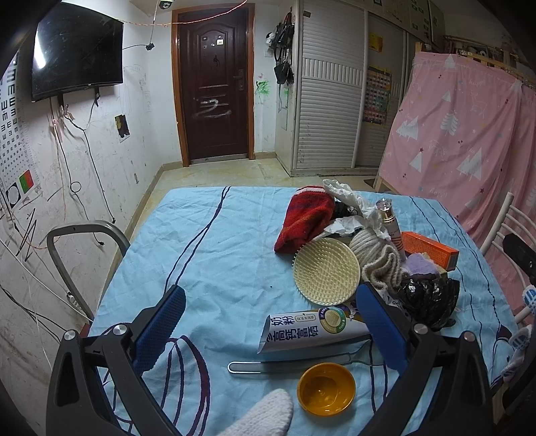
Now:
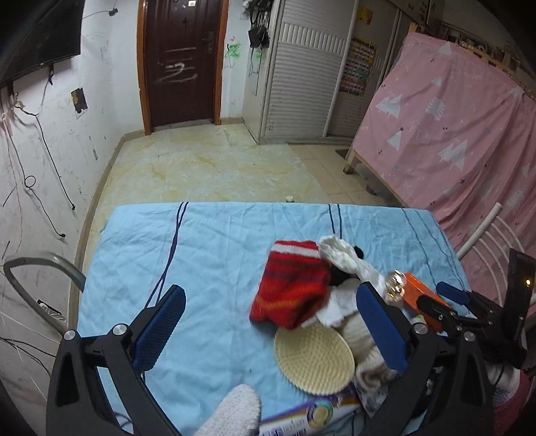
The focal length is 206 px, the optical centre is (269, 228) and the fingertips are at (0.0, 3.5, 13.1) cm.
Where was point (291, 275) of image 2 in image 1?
[305, 204]
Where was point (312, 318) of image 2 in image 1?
[322, 233]
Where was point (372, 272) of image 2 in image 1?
[364, 199]
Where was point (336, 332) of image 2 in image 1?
[342, 243]
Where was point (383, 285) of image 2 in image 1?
[374, 207]
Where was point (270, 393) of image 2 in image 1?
[287, 308]
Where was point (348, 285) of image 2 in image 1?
[350, 216]
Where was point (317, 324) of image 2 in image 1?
[326, 238]
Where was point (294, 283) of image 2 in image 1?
[307, 208]
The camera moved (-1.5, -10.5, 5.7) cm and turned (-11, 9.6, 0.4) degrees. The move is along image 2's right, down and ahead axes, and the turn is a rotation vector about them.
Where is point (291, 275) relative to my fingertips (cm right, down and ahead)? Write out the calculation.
In image 1: (305, 204)
Lens distortion: small
Corrected for the turn = (305, 204) rotated by (11, -9.6, -0.4) degrees = (270, 163)
Shift in y = 163 − 275 = -112 px
Pixels from centre = 163 − 228 = -65 px
Depth = (focal length × move down − pixels from centre × move ahead) / shift = (206 × (-10.5) − (-65) × 5.7) / (-112) = (-2163 − (-370.5)) / (-112) = -1792.5 / (-112) = 16.0 cm
Right of the camera ≈ 1.8 cm
Down from the camera ≈ 3.8 cm
Offset = (right, down, depth) − fingertips = (1.8, 3.8, 16.0) − (0.0, 3.5, 13.1) = (1.8, 0.3, 2.9) cm
Would the fingertips close on that exact spot? no
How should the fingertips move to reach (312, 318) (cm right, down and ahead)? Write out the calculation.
In image 1: (322, 233)
Lens distortion: small
Corrected for the turn = (322, 233) rotated by (11, -9.6, -0.4) degrees = (287, 193)
Shift in y = 193 − 318 = -125 px
Pixels from centre = 193 − 228 = -35 px
Depth = (focal length × move down − pixels from centre × move ahead) / shift = (206 × (-10.5) − (-35) × 5.7) / (-125) = (-2163 − (-199.5)) / (-125) = -1963.5 / (-125) = 15.7 cm
Right of the camera ≈ 3.6 cm
Down from the camera ≈ 7.5 cm
Offset = (right, down, depth) − fingertips = (3.6, 7.5, 15.7) − (0.0, 3.5, 13.1) = (3.6, 4.0, 2.6) cm
Would the fingertips close on that exact spot? no
